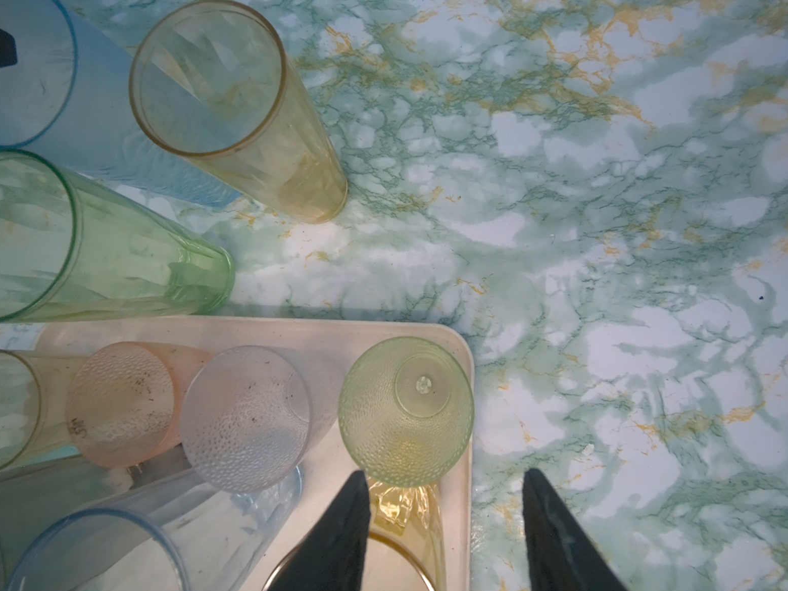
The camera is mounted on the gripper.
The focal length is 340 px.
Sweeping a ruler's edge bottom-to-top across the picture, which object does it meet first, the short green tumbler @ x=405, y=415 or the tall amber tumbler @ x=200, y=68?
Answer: the short green tumbler
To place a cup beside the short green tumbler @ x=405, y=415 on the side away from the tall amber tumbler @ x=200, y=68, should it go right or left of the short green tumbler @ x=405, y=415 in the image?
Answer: right
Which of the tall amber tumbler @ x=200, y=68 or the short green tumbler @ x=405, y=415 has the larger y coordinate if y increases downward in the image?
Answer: the short green tumbler
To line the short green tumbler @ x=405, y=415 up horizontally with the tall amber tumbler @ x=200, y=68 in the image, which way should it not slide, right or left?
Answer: right
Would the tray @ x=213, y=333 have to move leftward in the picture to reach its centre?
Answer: no
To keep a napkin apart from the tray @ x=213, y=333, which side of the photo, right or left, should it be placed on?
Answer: right
